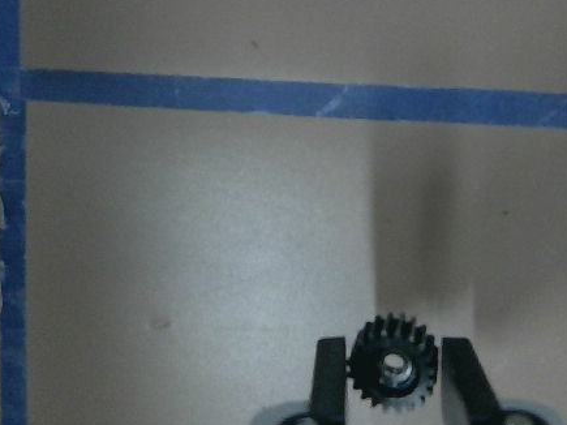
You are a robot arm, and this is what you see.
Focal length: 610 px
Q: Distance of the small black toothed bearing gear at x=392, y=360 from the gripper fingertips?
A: The distance from the fingertips to the small black toothed bearing gear at x=392, y=360 is 0.4 centimetres.
